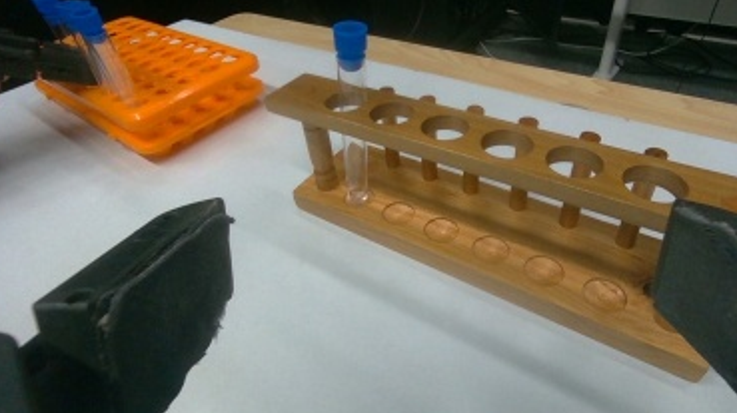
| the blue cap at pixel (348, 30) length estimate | 0.023 m |
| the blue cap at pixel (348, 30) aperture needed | 0.015 m |
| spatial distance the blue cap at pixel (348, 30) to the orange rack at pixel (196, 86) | 0.202 m |
